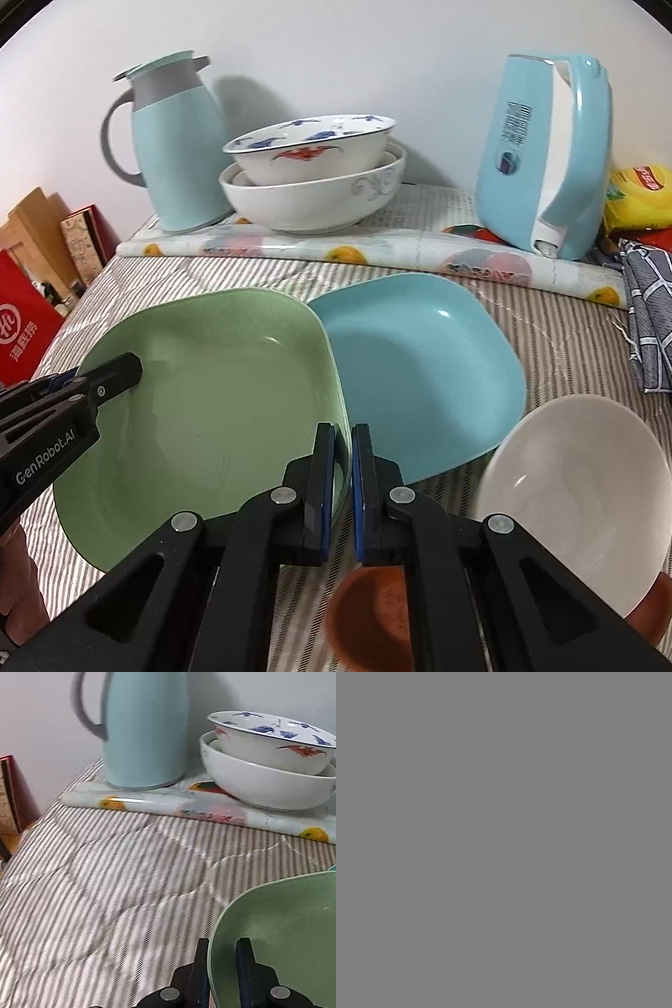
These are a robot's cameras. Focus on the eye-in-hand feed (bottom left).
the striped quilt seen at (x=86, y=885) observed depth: 24 cm
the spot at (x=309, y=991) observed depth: 10 cm
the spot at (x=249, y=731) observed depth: 22 cm
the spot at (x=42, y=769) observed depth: 54 cm
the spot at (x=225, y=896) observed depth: 22 cm
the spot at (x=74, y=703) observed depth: 26 cm
